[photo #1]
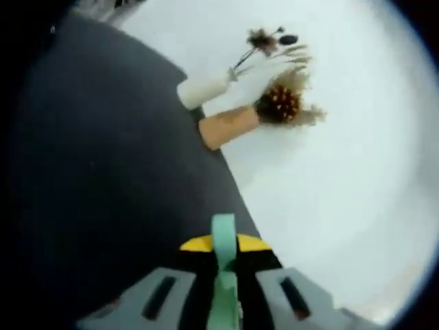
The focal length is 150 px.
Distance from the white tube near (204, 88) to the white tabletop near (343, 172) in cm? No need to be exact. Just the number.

63

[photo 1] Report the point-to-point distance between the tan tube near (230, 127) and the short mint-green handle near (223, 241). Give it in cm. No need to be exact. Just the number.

28

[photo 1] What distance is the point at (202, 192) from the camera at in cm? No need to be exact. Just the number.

24

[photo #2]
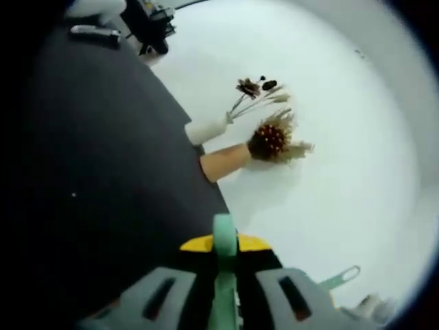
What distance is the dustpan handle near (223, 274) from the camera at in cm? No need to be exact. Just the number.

8

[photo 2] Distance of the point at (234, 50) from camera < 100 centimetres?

Yes

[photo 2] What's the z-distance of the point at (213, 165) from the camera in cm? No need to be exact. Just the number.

40

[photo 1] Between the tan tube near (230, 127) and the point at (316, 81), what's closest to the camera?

tan tube near (230, 127)

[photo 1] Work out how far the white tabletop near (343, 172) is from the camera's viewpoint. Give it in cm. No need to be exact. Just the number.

48

